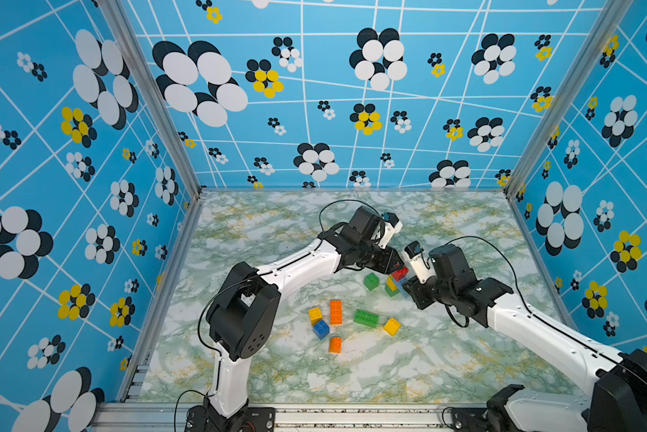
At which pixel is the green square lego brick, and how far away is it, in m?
(371, 281), 0.954 m
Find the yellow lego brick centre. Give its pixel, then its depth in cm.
(391, 327), 88.5 cm
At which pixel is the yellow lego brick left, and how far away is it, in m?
(315, 315), 0.888 m
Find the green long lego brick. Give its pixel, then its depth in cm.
(361, 317), 90.1 cm
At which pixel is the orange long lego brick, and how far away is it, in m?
(336, 307), 0.923 m
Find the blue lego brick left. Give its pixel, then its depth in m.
(321, 329), 0.862 m
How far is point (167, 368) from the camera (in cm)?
83.8
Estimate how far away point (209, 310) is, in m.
0.53
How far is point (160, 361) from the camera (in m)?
0.85
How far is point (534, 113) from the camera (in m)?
1.02
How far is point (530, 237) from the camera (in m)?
1.15
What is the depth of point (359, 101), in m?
1.01
